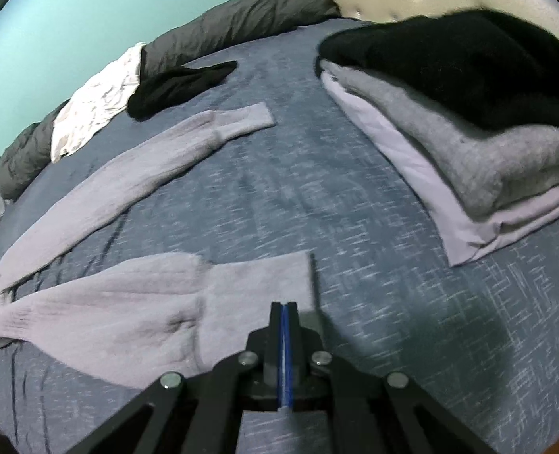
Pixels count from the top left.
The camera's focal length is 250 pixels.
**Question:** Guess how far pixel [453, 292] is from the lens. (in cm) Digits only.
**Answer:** 12.1

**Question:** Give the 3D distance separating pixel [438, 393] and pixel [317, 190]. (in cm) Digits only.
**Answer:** 17.9

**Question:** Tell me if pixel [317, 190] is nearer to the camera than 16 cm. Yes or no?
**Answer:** No.

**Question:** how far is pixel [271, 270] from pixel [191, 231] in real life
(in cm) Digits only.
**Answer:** 10.4

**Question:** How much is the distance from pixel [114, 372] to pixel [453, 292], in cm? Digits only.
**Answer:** 26.3

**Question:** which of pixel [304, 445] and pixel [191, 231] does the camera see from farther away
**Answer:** pixel [191, 231]

